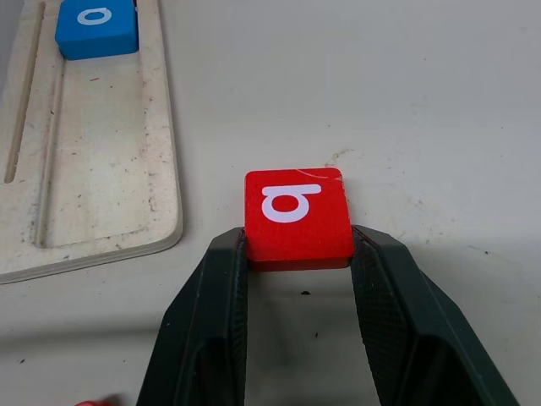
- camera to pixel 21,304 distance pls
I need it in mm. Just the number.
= 94
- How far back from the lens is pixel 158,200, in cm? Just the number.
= 10.5
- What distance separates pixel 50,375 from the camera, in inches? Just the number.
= 3.4
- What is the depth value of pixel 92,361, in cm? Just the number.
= 8.8
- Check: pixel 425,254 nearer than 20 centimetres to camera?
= yes
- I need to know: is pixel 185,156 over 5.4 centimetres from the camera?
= yes
